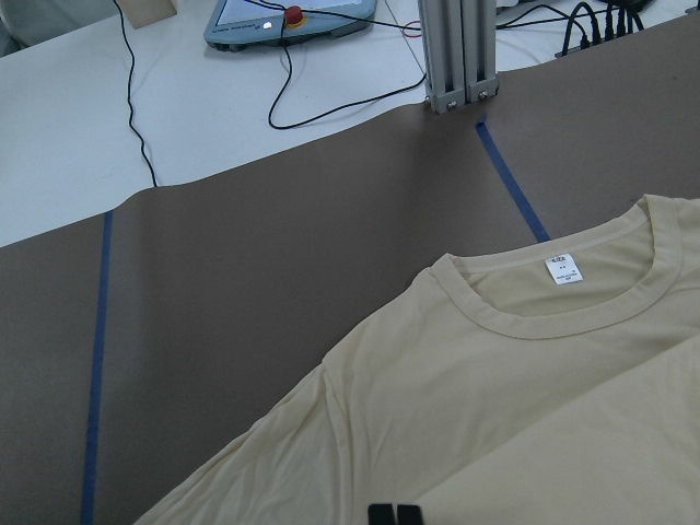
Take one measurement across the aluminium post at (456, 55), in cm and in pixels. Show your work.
True size ~ 6.7 cm
Edges: (426, 56), (496, 55)
Apparent size = sqrt((496 - 426)**2 + (56 - 55)**2) = 70 px
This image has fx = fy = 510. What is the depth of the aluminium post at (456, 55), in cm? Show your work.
Distance = focal length * true size / apparent size = 510 * 6.7 / 70 = 48.8 cm
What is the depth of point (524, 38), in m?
0.709
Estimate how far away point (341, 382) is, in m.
0.383
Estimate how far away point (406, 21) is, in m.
0.800
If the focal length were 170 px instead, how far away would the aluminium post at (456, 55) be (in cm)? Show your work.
Distance = focal length * true size / apparent size = 170 * 6.7 / 70 = 16.3 cm
